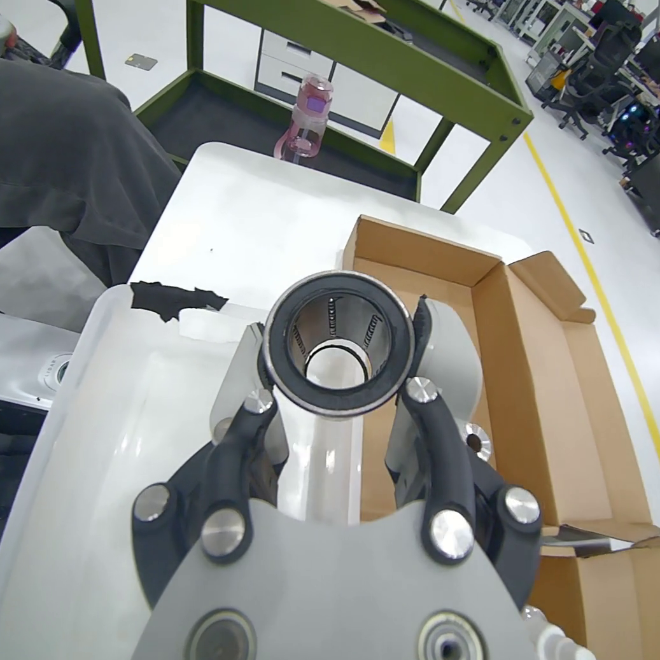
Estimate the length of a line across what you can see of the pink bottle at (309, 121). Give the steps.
Physical span ≈ 7.3 cm
Edge pixels: (292, 114), (325, 128)
Apparent span = √((325 - 292)² + (128 - 114)²) = 36 px
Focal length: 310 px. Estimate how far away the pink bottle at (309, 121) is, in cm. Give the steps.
Depth = focal length · physical span / apparent span = 310 · 7.3 / 36 = 62.9 cm
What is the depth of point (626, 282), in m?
1.969
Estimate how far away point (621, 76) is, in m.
2.963
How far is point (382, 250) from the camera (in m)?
0.415
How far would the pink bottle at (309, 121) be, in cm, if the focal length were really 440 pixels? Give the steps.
Depth = focal length · physical span / apparent span = 440 · 7.3 / 36 = 89.2 cm
